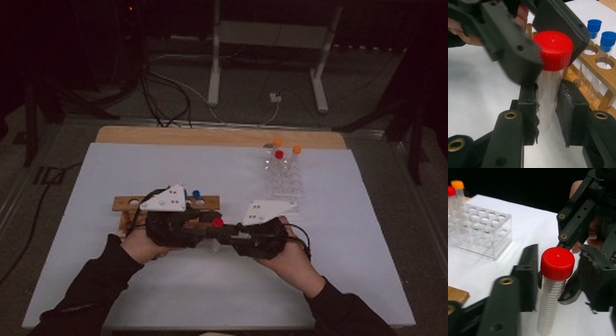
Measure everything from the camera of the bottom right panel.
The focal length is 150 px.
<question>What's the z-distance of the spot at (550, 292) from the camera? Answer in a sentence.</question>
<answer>I'd say 11.2 centimeters.</answer>
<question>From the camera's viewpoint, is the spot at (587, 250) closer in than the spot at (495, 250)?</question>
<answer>Yes</answer>
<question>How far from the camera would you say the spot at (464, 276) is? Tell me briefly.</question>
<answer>Roughly 29.4 centimeters.</answer>
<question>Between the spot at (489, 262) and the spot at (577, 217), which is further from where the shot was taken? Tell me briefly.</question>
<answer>The spot at (489, 262).</answer>
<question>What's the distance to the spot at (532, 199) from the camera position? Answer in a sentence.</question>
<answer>I'd say 95.2 centimeters.</answer>
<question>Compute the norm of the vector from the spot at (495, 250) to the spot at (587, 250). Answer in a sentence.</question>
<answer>I'd say 26.7 centimeters.</answer>
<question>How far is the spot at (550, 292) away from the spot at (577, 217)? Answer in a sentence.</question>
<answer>It's about 7.5 centimeters.</answer>
